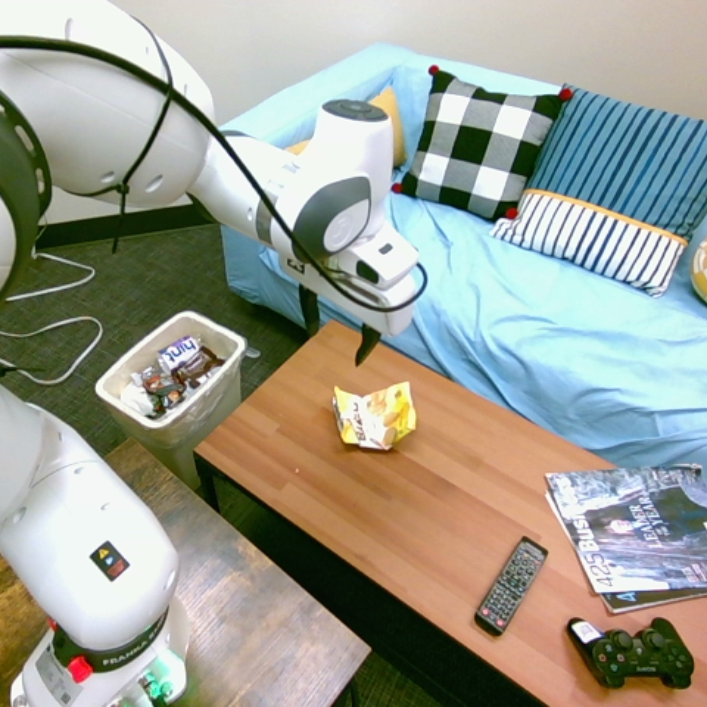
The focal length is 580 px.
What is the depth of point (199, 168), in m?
0.38
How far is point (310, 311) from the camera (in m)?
0.82
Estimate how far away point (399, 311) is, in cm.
68.1
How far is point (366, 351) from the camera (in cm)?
78.4
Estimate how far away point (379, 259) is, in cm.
64.9
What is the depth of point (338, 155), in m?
0.56
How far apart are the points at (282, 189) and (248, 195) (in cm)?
3.9
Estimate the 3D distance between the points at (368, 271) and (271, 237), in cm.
13.5
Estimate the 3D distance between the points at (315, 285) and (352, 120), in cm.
24.5
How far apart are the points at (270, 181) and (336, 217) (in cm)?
7.3
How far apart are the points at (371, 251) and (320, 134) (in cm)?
14.7
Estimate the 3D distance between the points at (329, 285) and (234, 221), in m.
0.18
